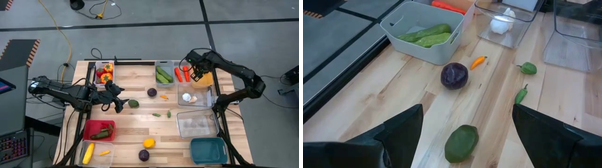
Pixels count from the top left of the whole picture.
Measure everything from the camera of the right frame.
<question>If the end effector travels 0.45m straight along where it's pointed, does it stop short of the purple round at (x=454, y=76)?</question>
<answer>no</answer>
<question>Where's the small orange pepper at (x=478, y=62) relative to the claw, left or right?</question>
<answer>right</answer>
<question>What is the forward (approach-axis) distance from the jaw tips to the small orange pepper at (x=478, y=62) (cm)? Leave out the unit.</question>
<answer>30.7</answer>
